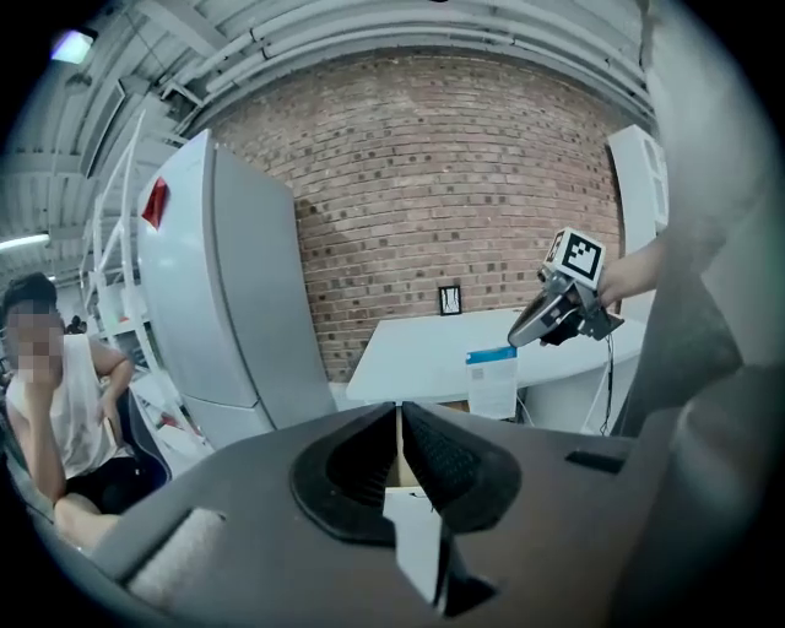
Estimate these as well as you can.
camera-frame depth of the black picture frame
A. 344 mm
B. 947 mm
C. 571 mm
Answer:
B.
